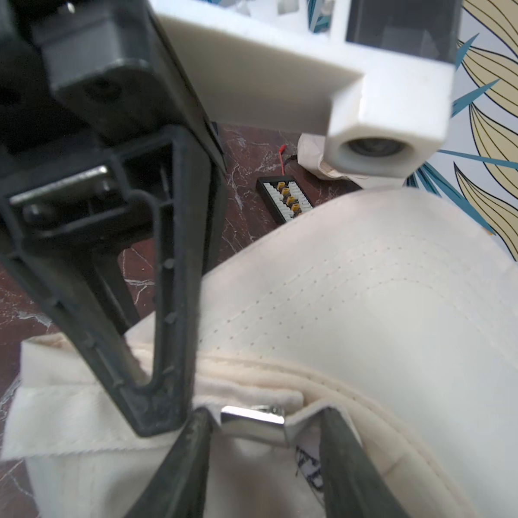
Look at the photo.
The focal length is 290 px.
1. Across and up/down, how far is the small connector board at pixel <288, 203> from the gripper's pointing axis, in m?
Right: 0.035 meters; down: 0.044 meters.
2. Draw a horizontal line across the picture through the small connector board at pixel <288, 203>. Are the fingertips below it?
Yes.
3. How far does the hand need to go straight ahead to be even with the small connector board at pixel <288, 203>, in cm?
36.4 centimeters.
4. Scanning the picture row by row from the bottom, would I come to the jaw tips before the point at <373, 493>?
No.
